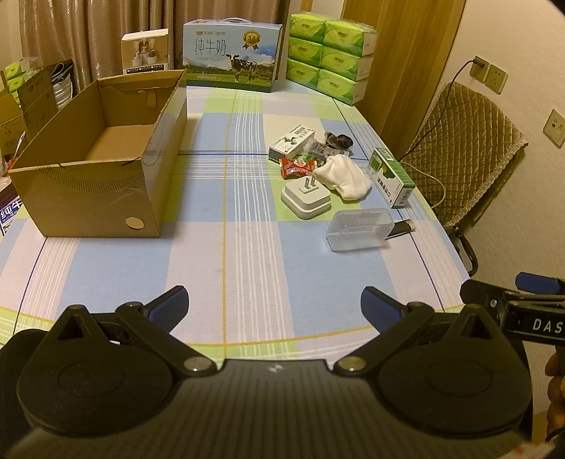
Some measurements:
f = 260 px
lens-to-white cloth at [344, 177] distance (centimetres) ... 42.6
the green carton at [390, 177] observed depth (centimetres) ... 43.5
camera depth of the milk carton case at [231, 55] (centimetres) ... 62.5
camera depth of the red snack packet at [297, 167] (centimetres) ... 45.4
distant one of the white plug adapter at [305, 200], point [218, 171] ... point [218, 171]
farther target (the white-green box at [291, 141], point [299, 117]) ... point [299, 117]
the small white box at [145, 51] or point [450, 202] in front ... small white box at [145, 51]
